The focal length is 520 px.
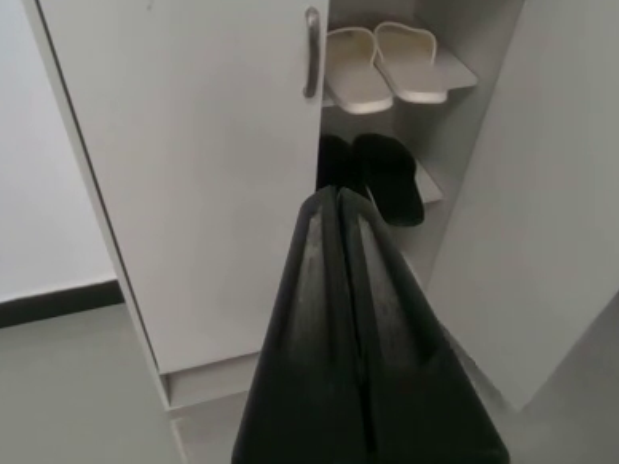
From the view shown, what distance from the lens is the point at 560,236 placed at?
68.5 cm

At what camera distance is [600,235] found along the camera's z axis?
63.8 centimetres

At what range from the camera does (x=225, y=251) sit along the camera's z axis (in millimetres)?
656

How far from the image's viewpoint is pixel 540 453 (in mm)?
931

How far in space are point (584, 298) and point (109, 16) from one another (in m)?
0.651

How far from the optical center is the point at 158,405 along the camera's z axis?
3.060ft

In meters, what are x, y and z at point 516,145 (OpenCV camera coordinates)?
(0.268, -0.113, 0.687)

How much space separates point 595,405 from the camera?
0.997m

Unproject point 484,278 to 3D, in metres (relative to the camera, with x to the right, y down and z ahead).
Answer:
(0.278, 0.073, 0.846)

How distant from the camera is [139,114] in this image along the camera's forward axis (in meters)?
0.480

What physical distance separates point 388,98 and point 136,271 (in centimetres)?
36.3

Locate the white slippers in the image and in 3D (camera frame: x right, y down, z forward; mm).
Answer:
(390, 62), at (101, -213, 659)

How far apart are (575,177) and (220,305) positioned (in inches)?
18.99

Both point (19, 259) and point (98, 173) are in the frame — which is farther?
point (19, 259)

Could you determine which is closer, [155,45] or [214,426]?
[155,45]

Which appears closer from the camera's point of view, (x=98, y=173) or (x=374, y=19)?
(x=98, y=173)

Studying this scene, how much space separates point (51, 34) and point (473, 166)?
0.578 meters

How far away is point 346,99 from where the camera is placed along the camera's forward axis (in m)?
0.601
